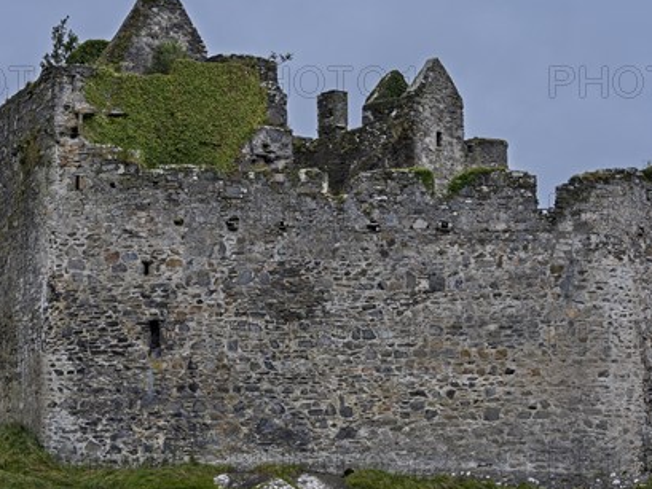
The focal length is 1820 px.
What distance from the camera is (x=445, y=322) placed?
39896 mm

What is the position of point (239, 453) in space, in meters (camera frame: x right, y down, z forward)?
(-1.85, 4.50, 39.25)

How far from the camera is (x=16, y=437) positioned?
4026cm

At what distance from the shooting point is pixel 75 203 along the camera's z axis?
4027cm

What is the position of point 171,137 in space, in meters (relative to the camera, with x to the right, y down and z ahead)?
(-3.54, -2.45, 41.84)

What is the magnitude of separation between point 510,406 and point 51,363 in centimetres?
1002

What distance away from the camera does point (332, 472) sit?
39181mm

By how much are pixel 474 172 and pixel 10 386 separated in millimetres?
11632

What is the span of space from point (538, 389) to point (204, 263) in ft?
25.6

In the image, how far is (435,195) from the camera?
40.4 meters

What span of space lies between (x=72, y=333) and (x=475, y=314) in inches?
347

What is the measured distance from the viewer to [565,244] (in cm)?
4038

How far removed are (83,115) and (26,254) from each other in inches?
133

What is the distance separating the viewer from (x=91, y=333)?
39.7m

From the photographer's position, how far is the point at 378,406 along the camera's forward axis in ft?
130

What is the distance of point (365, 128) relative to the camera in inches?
1827

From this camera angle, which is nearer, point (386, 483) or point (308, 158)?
point (386, 483)

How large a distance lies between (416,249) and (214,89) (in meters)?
6.44

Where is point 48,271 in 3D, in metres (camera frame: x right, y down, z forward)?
(-6.07, 0.59, 40.06)
